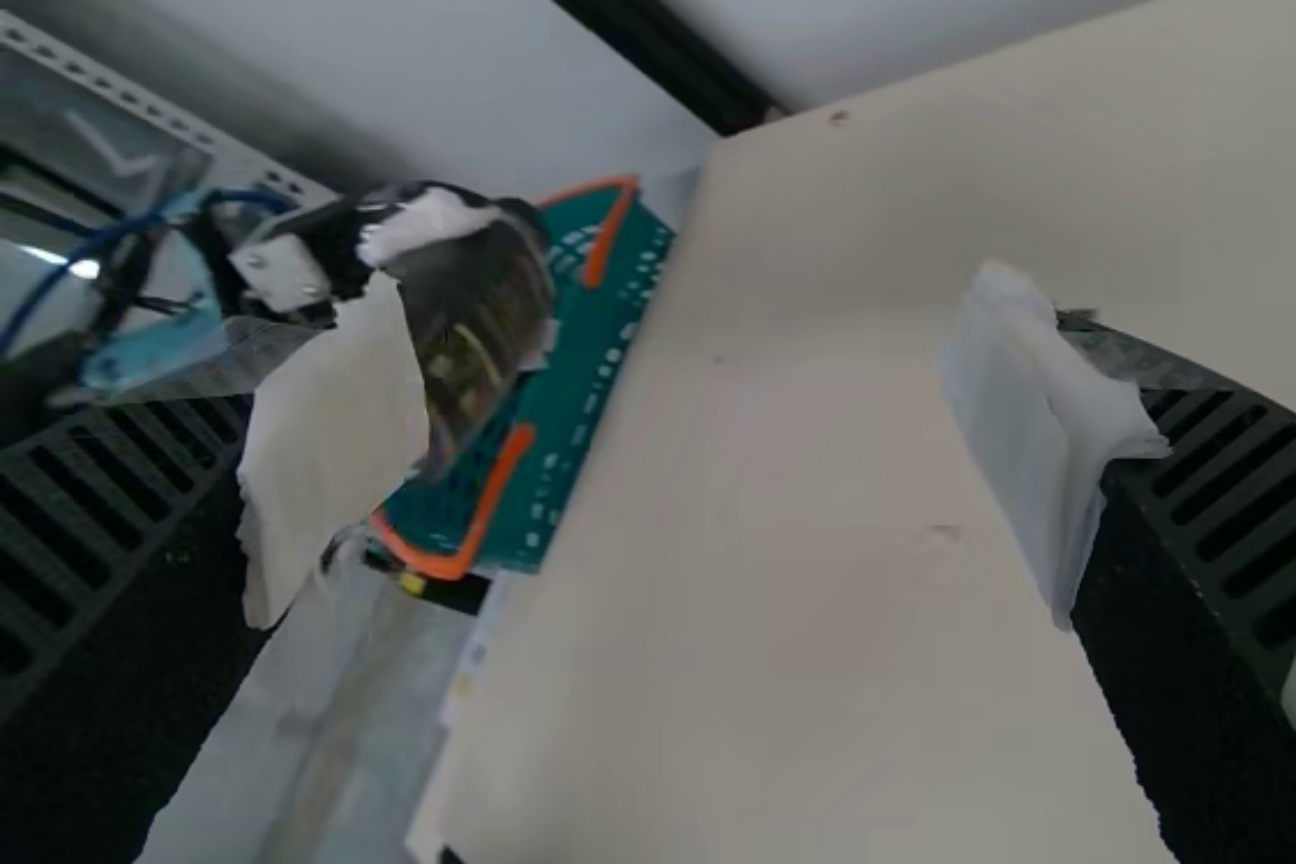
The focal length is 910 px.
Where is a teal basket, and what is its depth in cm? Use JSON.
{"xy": [490, 514], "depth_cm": 69.5}
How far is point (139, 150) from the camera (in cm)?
112.0
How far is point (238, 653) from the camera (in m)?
0.086
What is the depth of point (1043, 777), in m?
0.366
